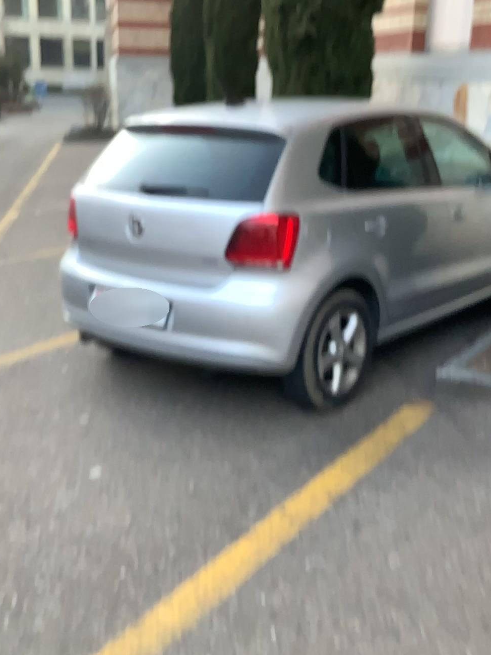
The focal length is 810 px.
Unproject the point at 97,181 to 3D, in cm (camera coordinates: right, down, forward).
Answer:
(-72, -71, 400)

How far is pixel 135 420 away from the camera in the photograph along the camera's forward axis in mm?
3831

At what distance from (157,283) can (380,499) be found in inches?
55.5

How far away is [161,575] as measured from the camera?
2638 millimetres

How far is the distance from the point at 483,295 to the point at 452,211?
58 cm

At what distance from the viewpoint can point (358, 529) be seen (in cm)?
287

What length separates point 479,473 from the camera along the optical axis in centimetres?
330

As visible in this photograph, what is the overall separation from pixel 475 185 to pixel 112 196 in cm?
227

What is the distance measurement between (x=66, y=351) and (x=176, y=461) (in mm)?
1513

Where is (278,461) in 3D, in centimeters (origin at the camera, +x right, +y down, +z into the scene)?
(14, 56, 339)

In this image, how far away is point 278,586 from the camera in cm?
255

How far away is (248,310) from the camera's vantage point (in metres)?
3.51

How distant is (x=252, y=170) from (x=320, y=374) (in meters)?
0.98

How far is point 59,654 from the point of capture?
2269 mm

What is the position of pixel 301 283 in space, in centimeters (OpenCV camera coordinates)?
(25, -19, 358)

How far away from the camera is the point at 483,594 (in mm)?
2502

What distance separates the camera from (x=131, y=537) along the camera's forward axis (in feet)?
9.37
